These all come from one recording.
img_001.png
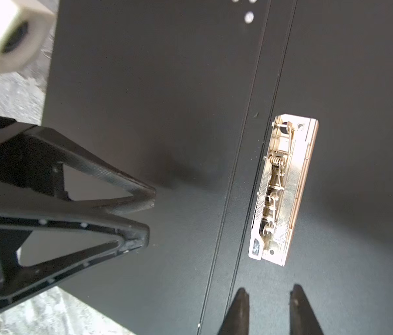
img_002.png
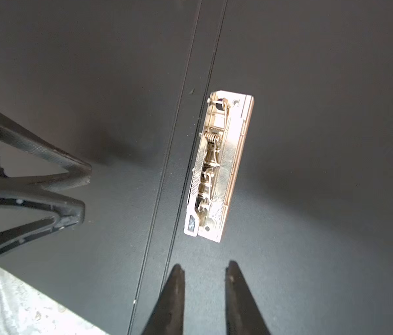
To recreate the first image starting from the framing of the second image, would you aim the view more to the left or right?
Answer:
left
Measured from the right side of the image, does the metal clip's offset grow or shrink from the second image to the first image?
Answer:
shrink
